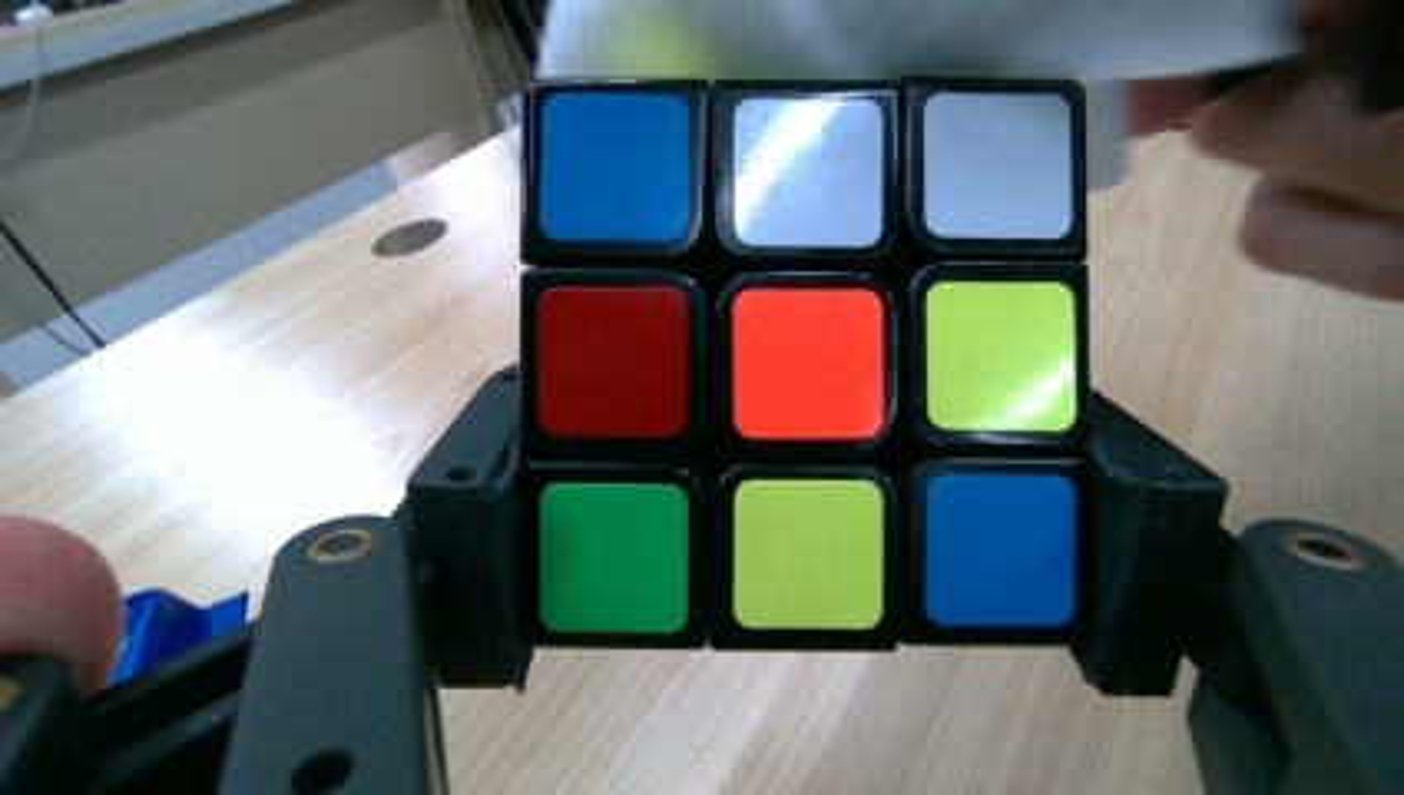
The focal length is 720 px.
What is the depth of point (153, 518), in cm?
28.7
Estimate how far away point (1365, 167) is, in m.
0.115
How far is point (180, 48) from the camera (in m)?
1.280
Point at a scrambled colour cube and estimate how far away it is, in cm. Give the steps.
Pixel: (806, 359)
Edge pixels: (524, 364), (1087, 364)
Size in the image = 1087 - 524 = 563 px
Physical size ≈ 6.3 cm
Depth = focal length · physical size / size in the image = 720 · 6.3 / 563 = 8.1 cm
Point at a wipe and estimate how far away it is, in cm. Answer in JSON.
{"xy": [908, 34], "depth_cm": 7.9}
